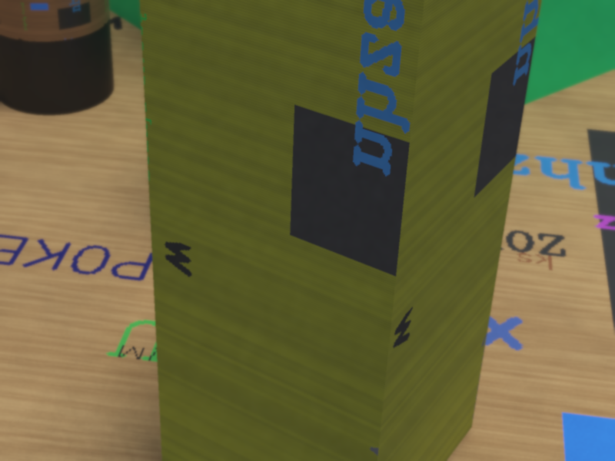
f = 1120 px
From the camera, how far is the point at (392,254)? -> The point at (392,254) sits about 26.9 cm away.
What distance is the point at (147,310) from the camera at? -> The point at (147,310) sits about 43.1 cm away.
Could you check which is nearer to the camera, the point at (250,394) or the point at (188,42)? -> The point at (188,42) is nearer the lens.
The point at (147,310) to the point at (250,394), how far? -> Somewhere around 11.8 cm.
